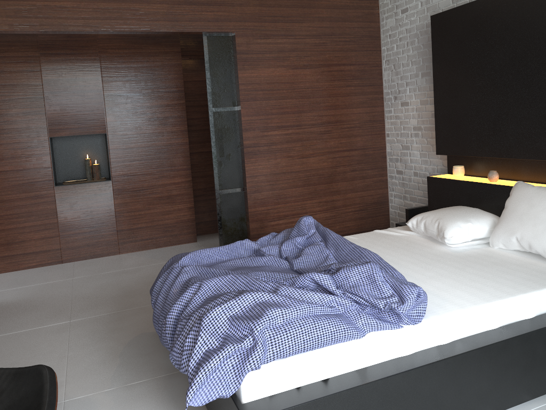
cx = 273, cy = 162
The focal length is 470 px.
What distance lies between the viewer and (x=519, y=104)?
307cm

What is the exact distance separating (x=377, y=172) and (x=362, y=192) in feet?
0.87

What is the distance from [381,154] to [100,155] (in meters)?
3.06

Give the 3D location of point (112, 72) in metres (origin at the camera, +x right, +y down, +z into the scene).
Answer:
(-1.68, -0.94, 4.92)

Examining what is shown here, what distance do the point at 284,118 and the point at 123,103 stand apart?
181 cm

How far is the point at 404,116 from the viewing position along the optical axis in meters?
4.46

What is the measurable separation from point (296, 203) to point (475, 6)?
221 cm

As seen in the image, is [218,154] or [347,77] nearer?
[218,154]

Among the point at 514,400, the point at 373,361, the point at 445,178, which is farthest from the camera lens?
the point at 445,178

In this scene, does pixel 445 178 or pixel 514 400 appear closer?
pixel 514 400

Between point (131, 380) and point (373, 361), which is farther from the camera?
point (131, 380)

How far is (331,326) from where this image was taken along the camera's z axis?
1.76 m

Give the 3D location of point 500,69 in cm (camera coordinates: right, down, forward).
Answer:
(153, -63, 318)

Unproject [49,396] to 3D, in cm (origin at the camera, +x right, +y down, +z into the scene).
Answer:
(-77, 81, 163)

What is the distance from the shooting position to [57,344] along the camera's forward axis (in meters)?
2.97

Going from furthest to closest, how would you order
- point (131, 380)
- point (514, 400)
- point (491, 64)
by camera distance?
1. point (491, 64)
2. point (131, 380)
3. point (514, 400)

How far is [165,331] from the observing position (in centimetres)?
197

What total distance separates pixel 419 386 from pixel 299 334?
0.52m

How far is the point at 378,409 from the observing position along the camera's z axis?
172 centimetres

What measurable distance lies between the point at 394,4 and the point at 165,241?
11.2 feet

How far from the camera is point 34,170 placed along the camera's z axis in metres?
4.70

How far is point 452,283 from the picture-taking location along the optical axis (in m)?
2.33

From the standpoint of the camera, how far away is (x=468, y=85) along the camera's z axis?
345 centimetres
